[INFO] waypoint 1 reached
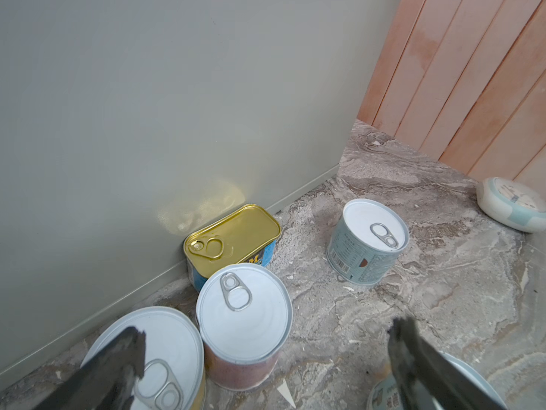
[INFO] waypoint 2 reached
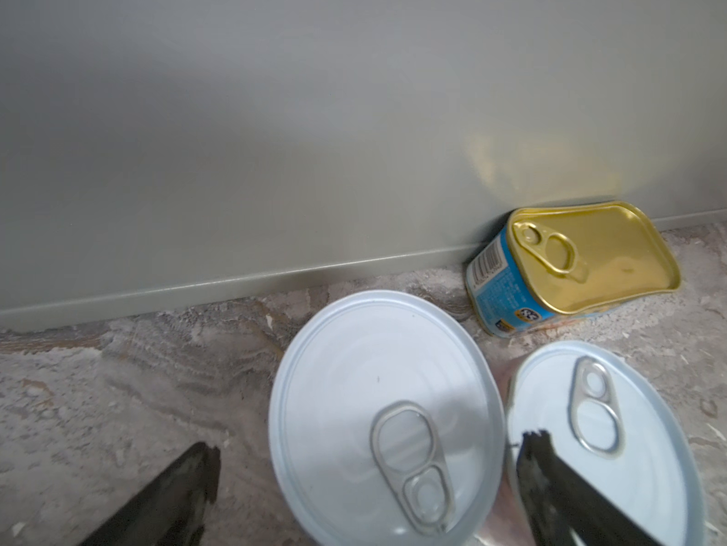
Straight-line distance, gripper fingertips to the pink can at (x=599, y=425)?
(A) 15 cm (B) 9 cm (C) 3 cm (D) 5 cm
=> B
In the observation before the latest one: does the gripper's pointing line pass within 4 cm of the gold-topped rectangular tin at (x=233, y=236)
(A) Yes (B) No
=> B
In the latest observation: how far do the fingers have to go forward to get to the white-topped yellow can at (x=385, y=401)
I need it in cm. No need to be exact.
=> 1 cm
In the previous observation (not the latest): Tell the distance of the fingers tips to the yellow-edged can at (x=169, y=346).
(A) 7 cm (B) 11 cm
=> B
